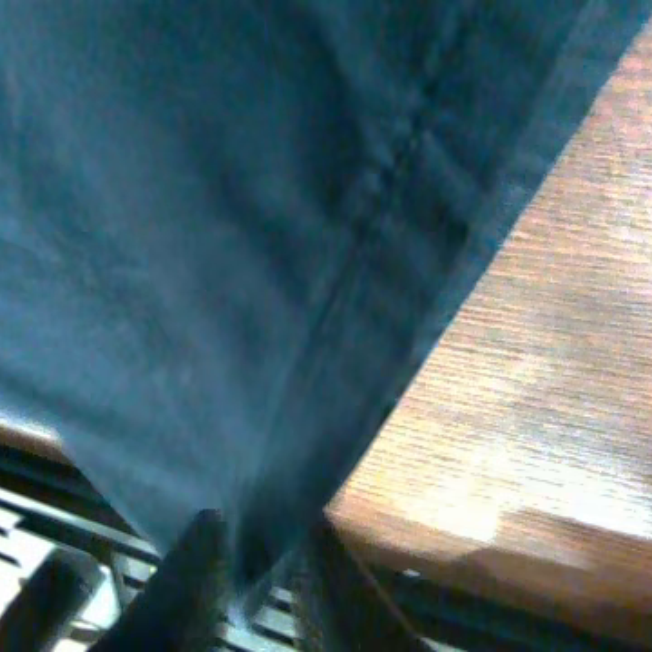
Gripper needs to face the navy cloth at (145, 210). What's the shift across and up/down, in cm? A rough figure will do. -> left by 3, up by 3
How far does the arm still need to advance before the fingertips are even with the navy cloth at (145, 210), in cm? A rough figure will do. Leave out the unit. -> 8
